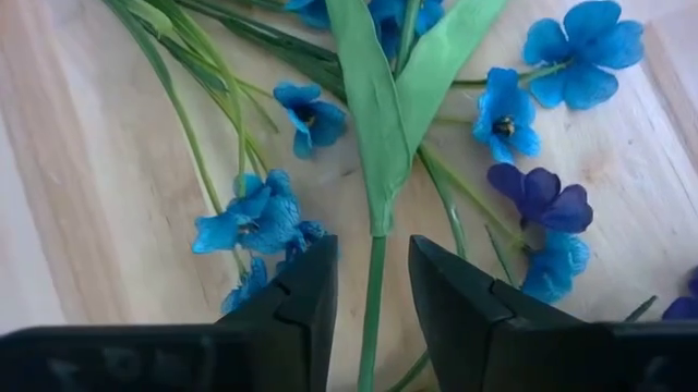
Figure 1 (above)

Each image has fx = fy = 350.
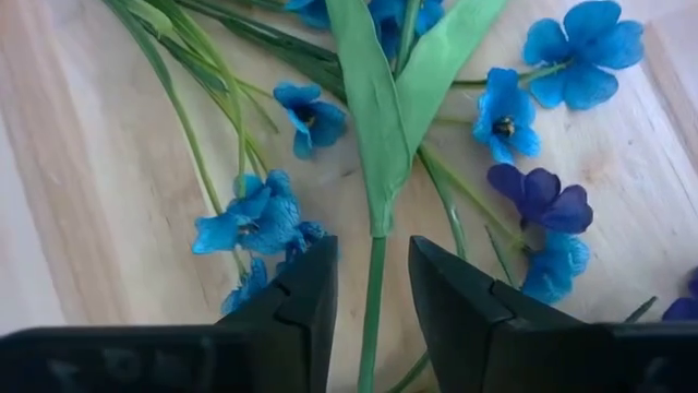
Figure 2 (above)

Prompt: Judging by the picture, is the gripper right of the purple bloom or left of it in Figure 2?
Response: left

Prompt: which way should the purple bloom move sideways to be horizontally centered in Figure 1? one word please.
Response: left

